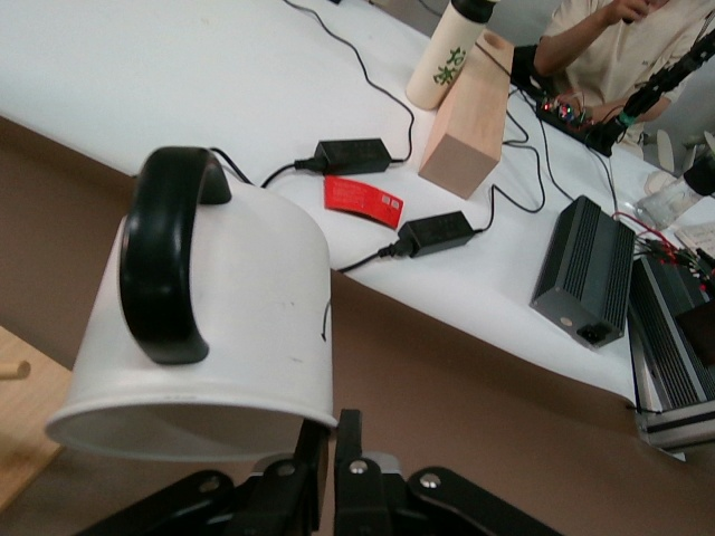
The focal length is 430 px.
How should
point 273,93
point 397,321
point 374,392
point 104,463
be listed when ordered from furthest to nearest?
point 273,93
point 397,321
point 374,392
point 104,463

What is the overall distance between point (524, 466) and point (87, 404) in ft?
1.629

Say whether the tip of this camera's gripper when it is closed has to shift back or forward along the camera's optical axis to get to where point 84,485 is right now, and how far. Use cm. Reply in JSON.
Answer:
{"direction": "forward", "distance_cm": 17.4}

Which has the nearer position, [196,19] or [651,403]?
[651,403]

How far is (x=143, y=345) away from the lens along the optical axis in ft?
0.311

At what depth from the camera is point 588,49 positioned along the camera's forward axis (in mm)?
1294

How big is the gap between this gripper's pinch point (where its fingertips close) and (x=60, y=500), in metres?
0.297

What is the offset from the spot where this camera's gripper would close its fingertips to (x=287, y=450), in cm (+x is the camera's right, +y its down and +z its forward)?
(-2.0, 1.1, 1.4)

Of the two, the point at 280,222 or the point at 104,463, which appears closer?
the point at 280,222

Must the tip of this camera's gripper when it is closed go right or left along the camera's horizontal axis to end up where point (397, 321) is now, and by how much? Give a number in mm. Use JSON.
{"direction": "right", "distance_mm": 54}

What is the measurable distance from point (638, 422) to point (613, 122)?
0.669 metres

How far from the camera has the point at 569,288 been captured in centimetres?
59.4

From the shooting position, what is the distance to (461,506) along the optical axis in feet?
0.325

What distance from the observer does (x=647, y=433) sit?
0.583m

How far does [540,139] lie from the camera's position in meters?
0.897

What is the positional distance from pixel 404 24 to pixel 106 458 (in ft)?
3.171

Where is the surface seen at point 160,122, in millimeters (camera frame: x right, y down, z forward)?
(-263, -197, 562)

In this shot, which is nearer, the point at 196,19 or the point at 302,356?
the point at 302,356

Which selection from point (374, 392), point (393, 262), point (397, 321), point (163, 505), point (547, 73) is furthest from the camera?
point (547, 73)

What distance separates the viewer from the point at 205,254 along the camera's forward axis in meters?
0.119

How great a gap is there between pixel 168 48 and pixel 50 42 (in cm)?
14.4

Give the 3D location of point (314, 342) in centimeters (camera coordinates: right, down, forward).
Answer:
(-1.5, 2.2, 13.5)

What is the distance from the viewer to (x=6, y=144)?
18.09 inches

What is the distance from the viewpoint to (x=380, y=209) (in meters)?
0.608

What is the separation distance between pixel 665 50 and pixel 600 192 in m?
0.723

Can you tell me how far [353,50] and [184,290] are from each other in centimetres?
83.9

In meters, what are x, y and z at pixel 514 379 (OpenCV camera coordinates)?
(0.193, 0.134, 0.544)
